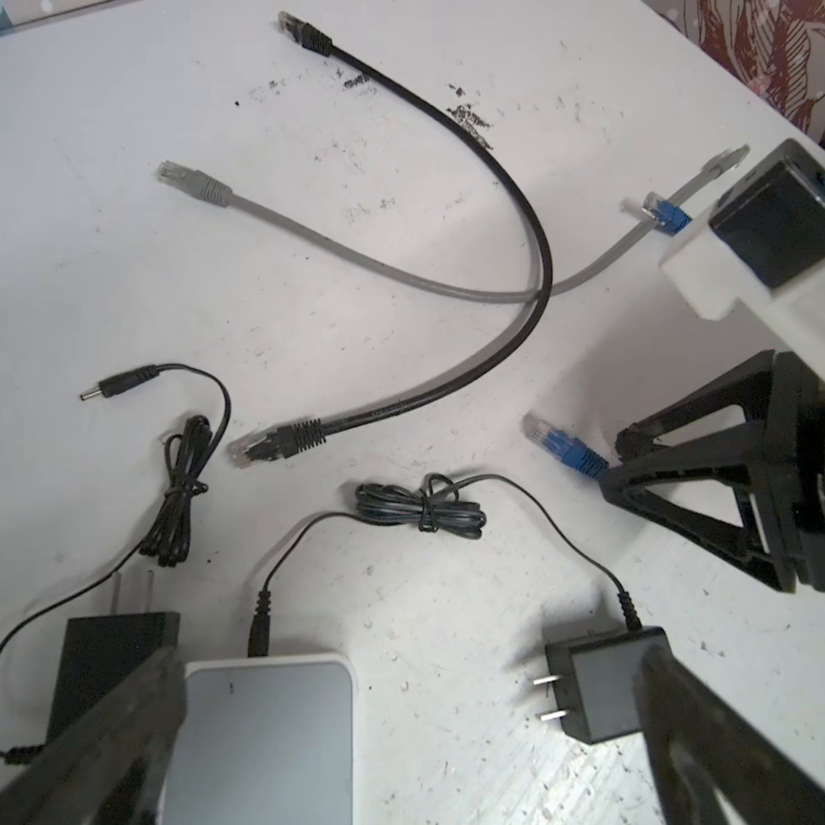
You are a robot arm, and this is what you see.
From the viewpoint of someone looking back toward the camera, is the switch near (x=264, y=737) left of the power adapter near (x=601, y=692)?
no

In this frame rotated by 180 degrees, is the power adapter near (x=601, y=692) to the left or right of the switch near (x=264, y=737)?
left

